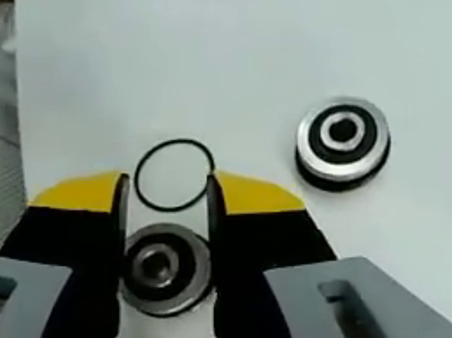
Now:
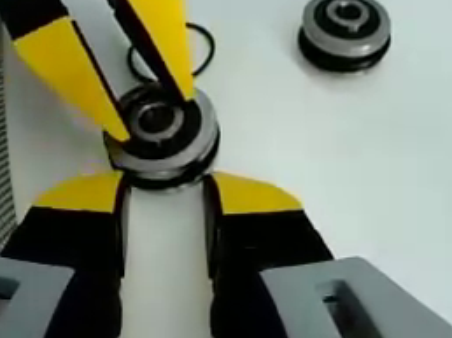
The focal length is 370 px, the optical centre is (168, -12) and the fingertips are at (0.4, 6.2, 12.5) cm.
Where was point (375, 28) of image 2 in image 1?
[373, 143]
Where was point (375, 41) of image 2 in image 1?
[374, 155]
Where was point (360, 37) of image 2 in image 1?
[357, 158]
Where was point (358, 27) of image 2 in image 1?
[354, 146]
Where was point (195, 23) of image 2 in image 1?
[196, 139]
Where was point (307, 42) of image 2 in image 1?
[305, 169]
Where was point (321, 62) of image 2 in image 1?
[321, 184]
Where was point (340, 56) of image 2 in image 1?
[339, 181]
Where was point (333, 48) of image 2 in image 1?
[332, 174]
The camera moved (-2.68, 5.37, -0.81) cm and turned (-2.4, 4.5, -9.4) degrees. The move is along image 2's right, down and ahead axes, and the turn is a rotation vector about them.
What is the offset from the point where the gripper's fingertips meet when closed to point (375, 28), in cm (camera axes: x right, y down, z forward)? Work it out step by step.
Match in image 1: (373, 143)
Lens distortion: too large to triangulate
Depth by eye ≈ 14.1 cm
Right of the camera ≈ 8.9 cm
Down from the camera ≈ 1.8 cm
Offset = (right, down, depth) − fingertips = (8.9, 1.8, 14.1) − (0.4, 6.2, 12.5) = (8.5, -4.4, 1.6) cm
Between the fingers? no
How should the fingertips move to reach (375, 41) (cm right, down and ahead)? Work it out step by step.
Match in image 1: (374, 155)
Lens distortion: too large to triangulate
Depth by eye ≈ 13.7 cm
Right of the camera ≈ 8.7 cm
Down from the camera ≈ 2.2 cm
Offset = (right, down, depth) − fingertips = (8.7, 2.2, 13.7) − (0.4, 6.2, 12.5) = (8.3, -4.0, 1.2) cm
Between the fingers? no
